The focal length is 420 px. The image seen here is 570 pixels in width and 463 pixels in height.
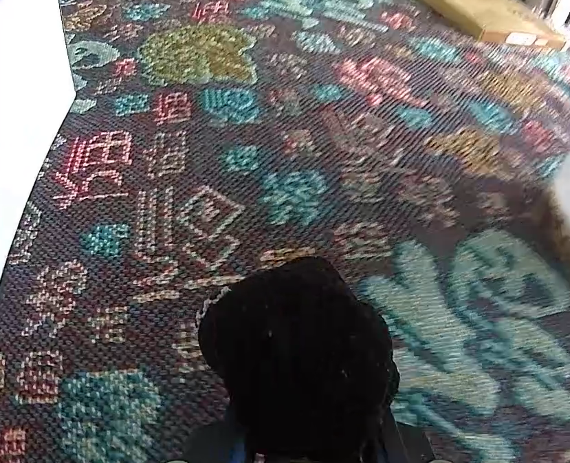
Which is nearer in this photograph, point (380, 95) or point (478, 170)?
point (478, 170)

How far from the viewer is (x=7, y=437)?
125 millimetres

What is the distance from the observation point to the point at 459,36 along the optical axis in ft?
1.289

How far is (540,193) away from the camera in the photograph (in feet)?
0.792

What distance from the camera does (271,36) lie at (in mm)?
333

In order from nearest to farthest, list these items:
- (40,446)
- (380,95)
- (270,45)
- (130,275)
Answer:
1. (40,446)
2. (130,275)
3. (380,95)
4. (270,45)

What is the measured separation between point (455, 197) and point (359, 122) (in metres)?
0.077

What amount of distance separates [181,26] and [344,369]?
13.42 inches

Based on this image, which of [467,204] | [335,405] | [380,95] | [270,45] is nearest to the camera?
[335,405]

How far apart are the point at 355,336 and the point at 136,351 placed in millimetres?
99

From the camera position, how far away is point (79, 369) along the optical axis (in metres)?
0.148

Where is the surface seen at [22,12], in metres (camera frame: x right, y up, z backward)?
(-0.131, 0.113, -0.162)

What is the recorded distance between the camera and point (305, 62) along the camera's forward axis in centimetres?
30.6

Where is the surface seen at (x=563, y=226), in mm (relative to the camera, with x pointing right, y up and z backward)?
(159, 7, -207)

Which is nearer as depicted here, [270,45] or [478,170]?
[478,170]

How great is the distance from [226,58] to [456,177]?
18.6 centimetres

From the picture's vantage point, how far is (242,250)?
19.2 centimetres

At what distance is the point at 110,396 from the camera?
143 mm

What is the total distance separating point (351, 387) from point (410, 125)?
22.0 centimetres

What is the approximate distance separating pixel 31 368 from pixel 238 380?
0.109 m

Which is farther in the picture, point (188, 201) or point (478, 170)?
point (478, 170)

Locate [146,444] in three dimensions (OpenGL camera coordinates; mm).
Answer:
(-51, -75, -134)

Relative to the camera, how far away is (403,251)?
200 millimetres
